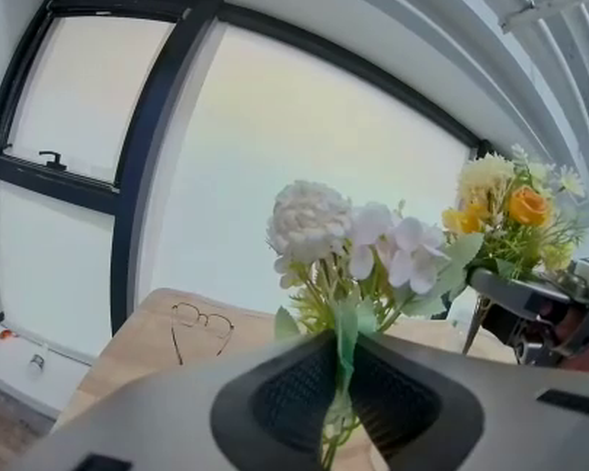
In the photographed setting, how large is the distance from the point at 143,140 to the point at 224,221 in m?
0.425

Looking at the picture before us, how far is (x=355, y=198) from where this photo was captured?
3.161ft

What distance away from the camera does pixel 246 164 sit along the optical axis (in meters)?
0.857

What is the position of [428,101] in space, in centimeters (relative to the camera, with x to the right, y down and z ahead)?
(65.8, -68.9, 86.3)

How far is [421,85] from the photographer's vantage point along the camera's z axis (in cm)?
77.8

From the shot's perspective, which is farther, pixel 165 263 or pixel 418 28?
pixel 165 263

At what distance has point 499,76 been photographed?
625 millimetres

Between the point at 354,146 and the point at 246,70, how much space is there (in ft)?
1.864

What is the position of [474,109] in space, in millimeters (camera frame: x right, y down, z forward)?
(867, -626, 754)

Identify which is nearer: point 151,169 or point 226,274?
point 151,169

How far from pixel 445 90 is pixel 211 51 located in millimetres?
1051

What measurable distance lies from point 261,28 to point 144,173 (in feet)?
2.400

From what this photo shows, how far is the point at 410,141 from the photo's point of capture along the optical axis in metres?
0.957

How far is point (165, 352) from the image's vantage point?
0.354 m

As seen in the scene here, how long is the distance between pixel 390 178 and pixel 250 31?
0.928 m

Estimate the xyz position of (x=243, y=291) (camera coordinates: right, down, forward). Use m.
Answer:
(-0.224, 0.243, 0.955)

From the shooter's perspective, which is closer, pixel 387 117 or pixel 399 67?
pixel 399 67

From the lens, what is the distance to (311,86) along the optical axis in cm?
83.1

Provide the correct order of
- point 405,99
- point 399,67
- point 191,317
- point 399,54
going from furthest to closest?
point 405,99 → point 399,67 → point 399,54 → point 191,317

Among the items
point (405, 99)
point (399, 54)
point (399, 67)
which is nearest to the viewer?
point (399, 54)

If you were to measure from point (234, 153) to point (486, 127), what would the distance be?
129.3 cm

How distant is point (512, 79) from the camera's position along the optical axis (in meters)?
0.605

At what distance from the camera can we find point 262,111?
0.824 m
